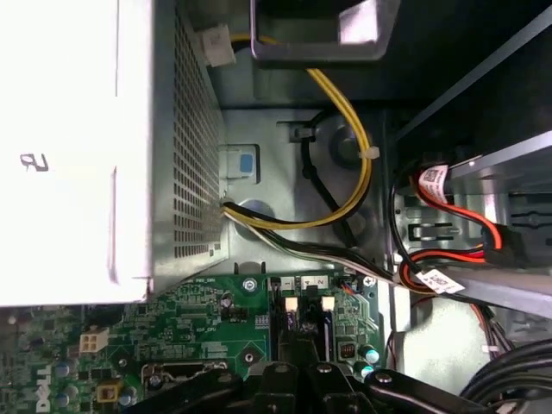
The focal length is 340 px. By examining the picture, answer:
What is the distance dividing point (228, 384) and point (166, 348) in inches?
4.83

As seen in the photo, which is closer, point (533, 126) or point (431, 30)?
point (533, 126)

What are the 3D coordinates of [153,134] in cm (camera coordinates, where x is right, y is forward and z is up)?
(-2.6, 7.3, 1.7)

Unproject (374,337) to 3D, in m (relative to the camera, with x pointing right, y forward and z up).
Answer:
(0.061, 0.210, -0.077)

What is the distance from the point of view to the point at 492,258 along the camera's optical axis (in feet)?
0.463

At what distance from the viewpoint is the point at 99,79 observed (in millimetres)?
72

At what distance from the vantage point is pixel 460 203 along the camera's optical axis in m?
0.222

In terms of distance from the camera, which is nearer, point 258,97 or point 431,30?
point 431,30

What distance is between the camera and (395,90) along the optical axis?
0.652 feet

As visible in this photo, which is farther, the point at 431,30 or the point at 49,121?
the point at 431,30

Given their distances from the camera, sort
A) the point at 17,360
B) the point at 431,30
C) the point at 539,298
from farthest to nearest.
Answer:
1. the point at 17,360
2. the point at 431,30
3. the point at 539,298

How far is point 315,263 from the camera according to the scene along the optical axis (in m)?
0.218

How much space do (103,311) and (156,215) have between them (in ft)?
0.535

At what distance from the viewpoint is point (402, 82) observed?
18.8 cm

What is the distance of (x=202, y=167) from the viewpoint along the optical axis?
13.4cm

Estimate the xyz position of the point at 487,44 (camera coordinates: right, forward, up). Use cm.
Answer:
(9.3, 14.8, 7.3)

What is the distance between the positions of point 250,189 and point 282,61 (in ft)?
0.496

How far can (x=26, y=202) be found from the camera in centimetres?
6.9

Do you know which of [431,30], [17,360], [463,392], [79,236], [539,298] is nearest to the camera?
[79,236]

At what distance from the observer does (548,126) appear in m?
0.105

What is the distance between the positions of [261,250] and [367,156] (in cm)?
9.9

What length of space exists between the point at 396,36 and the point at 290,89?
71 millimetres

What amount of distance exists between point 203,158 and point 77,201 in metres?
0.071
